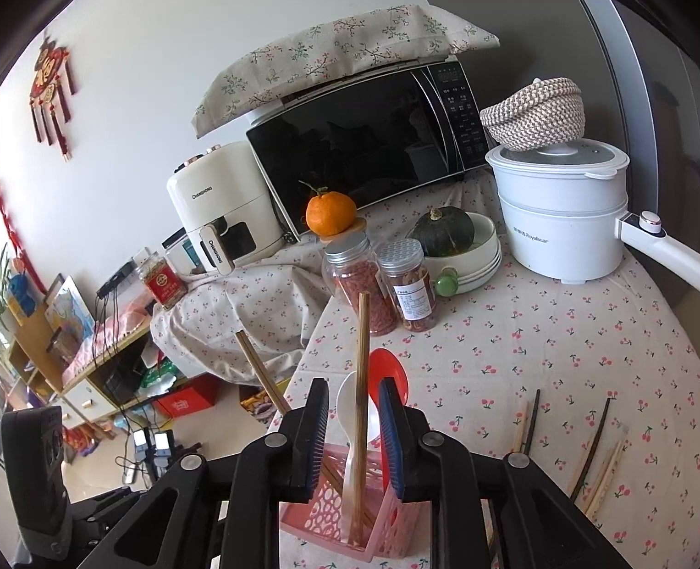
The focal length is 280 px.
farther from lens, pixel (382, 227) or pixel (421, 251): pixel (382, 227)
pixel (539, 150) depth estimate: 30.8 centimeters
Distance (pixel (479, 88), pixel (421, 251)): 59.0 centimeters
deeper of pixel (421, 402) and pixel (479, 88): pixel (479, 88)
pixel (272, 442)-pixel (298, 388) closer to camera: pixel (272, 442)
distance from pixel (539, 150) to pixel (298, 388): 49.7 centimeters
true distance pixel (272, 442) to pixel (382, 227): 56.2 centimeters
